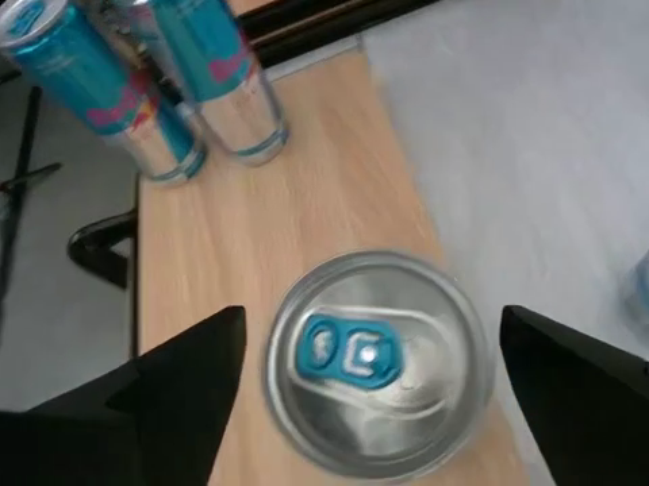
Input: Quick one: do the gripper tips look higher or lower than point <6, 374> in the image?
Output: Higher.
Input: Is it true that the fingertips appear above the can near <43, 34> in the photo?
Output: Nope.
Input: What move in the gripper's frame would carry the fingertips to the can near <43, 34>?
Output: 14.7 centimetres to the left, then 8.1 centimetres up, then 13.2 centimetres forward.
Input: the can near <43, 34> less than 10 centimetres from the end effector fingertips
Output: Nope.
